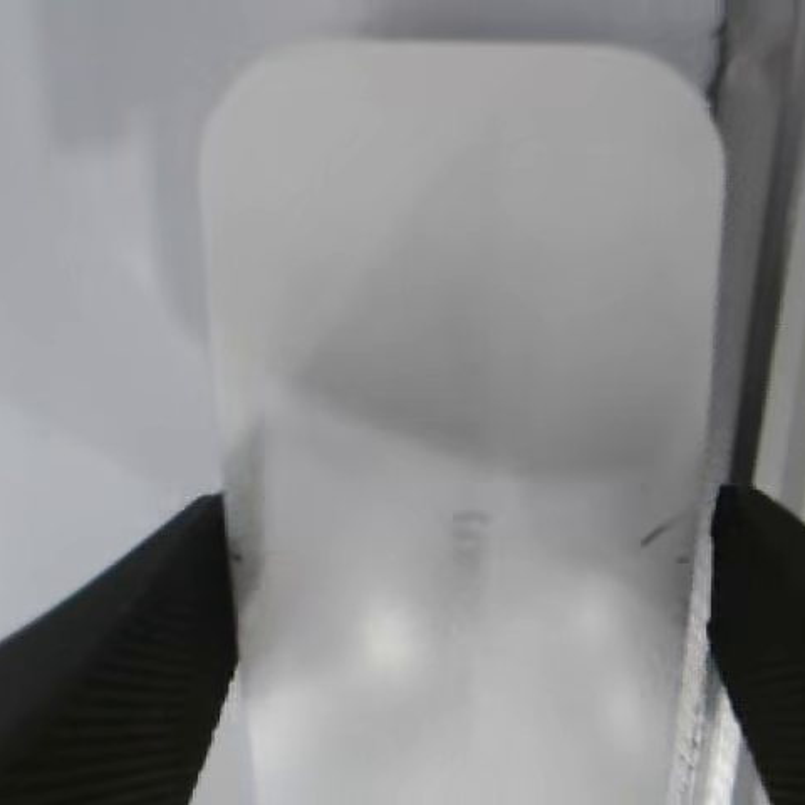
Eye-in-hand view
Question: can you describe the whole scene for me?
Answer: a whitish object with rounded top corners fills the middle of the view, with a soft shadow across it and a few faint dark marks. dark ribbed fingers come in from the lower left and lower right. the background is pale grey, with a darker strip and a lighter edge running along the right side.

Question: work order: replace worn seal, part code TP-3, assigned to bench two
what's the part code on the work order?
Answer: the part code is TP-3.

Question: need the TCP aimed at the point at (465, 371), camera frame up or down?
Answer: up

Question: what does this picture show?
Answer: a blurry close-up of a pale, rounded-corner object between two dark ribbed gripper fingers.

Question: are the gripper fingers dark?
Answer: yes, they're both black or close to it.

